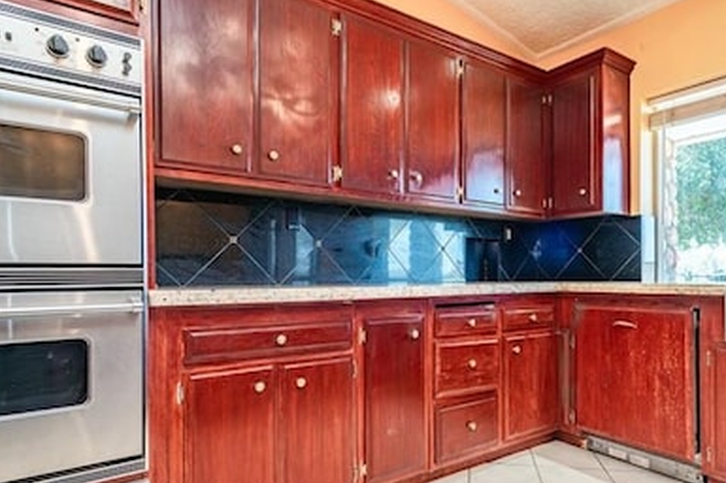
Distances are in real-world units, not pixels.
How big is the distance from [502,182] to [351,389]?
161 centimetres

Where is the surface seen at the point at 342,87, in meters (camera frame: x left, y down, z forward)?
(0.08, -0.69, 2.27)

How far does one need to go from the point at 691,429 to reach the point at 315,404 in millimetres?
1710

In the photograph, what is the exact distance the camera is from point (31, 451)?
1.32 meters

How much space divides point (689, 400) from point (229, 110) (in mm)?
2380

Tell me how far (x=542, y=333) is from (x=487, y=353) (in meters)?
0.43

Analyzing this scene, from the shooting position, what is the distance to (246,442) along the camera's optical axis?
1642 mm

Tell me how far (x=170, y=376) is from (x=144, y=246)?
0.41 meters

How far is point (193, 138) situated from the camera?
1.93 metres

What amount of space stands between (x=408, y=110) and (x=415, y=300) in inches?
39.7

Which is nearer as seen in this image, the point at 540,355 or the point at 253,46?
the point at 253,46

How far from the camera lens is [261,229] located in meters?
2.36

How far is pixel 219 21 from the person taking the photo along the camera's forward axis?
200 centimetres

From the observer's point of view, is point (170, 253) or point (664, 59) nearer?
point (170, 253)

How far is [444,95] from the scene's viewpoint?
2625mm

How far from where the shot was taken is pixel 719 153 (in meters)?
2.59

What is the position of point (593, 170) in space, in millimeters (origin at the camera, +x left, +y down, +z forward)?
(-1367, -409, 2751)

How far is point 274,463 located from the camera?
1.69 m

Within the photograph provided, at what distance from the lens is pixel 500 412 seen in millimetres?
2359

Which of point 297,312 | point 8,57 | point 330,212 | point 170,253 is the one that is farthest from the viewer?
point 330,212

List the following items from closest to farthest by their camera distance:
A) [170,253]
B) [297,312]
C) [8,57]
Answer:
[8,57] → [297,312] → [170,253]

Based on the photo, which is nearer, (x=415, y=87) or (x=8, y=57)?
(x=8, y=57)

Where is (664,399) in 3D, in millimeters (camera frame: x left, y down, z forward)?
(-1452, 758, 2124)
